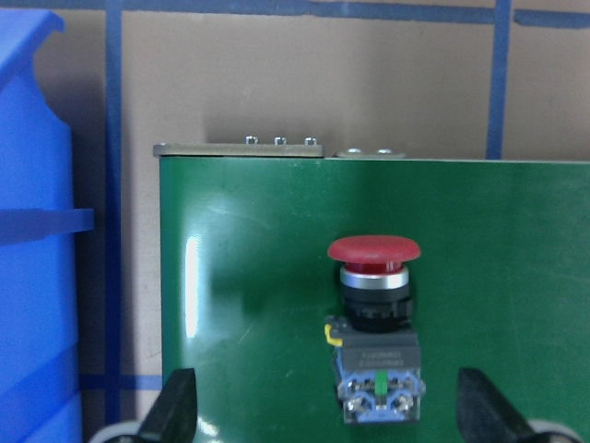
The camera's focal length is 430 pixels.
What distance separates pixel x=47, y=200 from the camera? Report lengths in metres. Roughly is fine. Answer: Roughly 0.23 m.
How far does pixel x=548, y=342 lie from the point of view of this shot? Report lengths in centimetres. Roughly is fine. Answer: Pixel x=548, y=342 sits about 21 cm away.
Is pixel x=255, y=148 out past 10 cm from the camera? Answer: yep
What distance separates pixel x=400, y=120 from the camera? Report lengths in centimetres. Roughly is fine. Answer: Roughly 27 cm.
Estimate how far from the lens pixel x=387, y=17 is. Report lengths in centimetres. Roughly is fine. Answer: Depth: 27 cm.
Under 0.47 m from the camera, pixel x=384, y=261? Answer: yep
